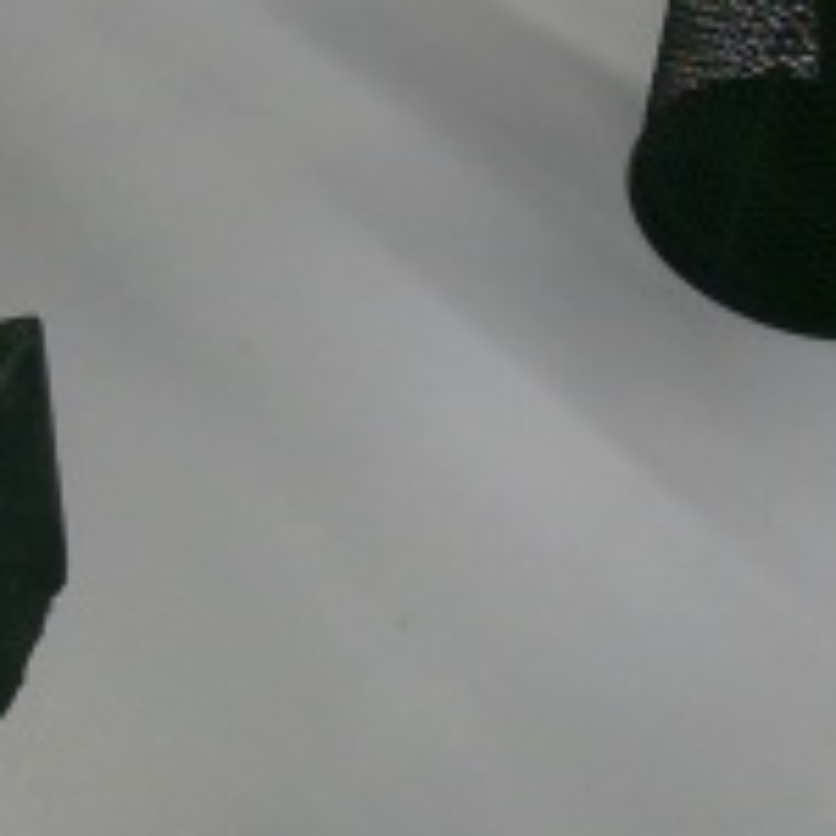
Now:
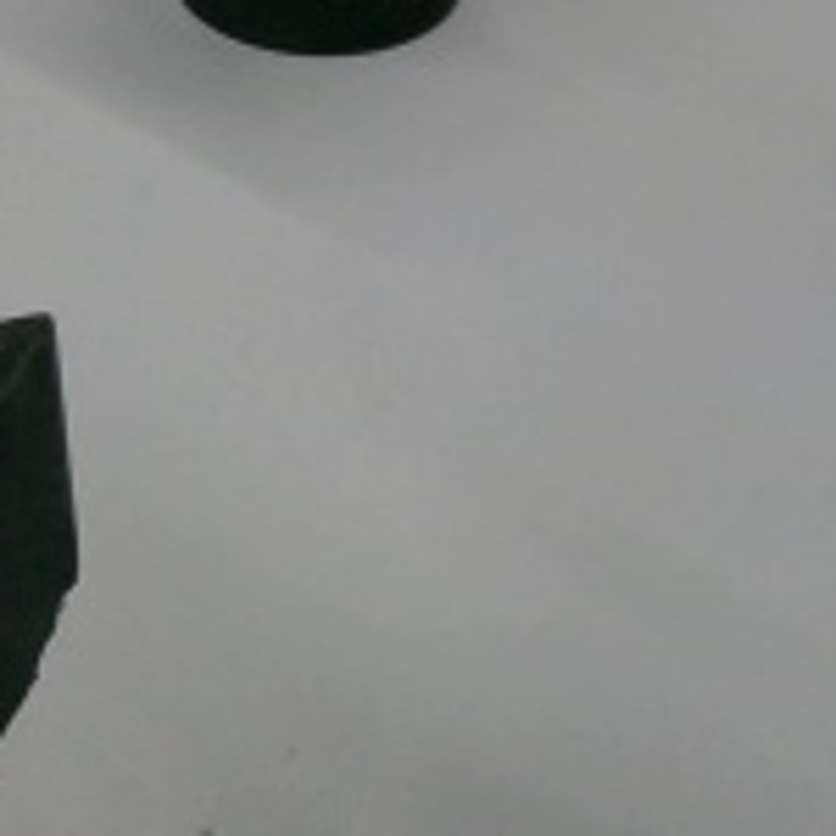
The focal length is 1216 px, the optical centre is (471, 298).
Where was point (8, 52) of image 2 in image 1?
[414, 276]
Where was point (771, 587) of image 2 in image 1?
out of view
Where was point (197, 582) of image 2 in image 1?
out of view
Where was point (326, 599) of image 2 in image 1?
out of view
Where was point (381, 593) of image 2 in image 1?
out of view
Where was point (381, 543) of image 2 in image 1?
out of view
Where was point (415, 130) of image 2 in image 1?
out of view
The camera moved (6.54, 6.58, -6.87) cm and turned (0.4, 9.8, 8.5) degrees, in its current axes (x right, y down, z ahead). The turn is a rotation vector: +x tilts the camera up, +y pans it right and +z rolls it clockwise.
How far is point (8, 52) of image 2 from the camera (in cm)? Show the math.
Match in image 1: (414, 276)
Lens distortion: small
Corrected for the turn = (414, 276) rotated by (-0.4, -9.8, -8.5) degrees = (200, 309)
Disparity in y = 309 − 52 = 257 px
Pixels from centre = 309 − 298 = 11 px
Depth = (focal length × move down − pixels from centre × move ahead) / disparity = (1216 × 6.58 − 11 × (-6.87)) / 257 = (8001.28 − (-75.57)) / 257 = 8076.85 / 257 = 31.4 cm
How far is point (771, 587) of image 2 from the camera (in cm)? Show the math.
Match in image 1: out of view, so can't triangulate
Depth ≈ 22.2 cm
